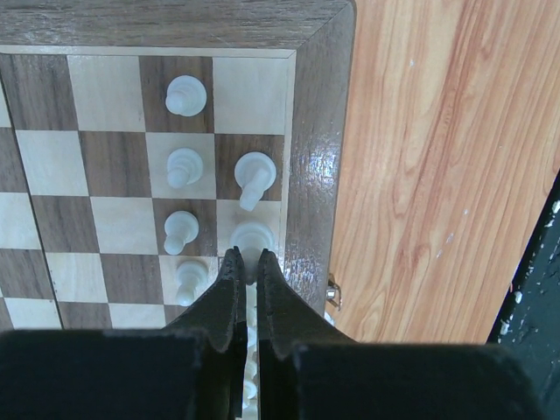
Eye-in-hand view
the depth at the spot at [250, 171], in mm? The range from the camera to the spot at [250, 171] is 162 mm.
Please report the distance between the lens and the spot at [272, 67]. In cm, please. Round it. The spot at [272, 67] appears at a camera distance of 15 cm.
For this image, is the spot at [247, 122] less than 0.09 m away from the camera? no
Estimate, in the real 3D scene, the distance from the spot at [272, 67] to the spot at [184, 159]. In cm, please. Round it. Measured in 3D, the distance from the spot at [272, 67] to the spot at [184, 159] is 5 cm.
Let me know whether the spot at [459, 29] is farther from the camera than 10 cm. yes
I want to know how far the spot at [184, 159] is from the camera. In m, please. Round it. The spot at [184, 159] lies at roughly 0.16 m from the camera.
